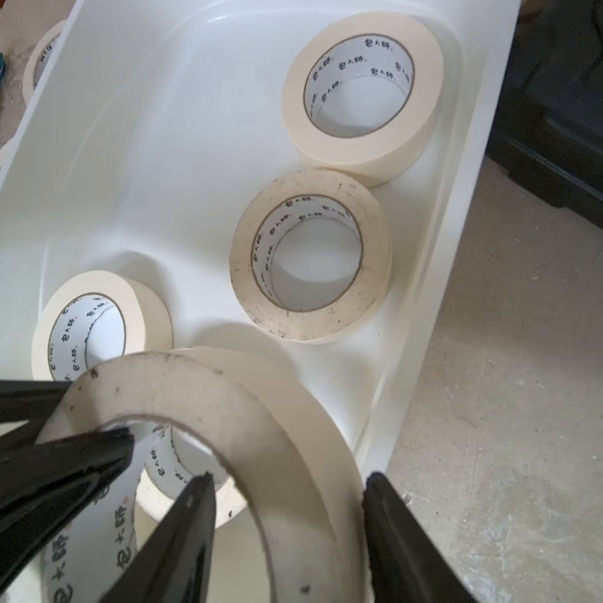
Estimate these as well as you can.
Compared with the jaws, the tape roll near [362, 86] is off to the right.
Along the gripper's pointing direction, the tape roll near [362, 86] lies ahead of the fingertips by 10.7 in.
